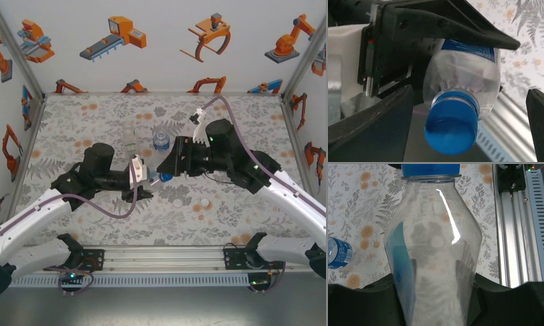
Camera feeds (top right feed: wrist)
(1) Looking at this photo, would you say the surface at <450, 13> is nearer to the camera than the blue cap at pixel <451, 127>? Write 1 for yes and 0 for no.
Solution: 0
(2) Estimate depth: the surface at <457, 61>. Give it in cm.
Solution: 17.6
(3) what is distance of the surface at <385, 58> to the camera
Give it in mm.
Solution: 201
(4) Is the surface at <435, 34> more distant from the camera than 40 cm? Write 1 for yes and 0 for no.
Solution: 0
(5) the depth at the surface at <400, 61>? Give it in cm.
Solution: 22.0
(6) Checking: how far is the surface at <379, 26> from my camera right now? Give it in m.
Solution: 0.178
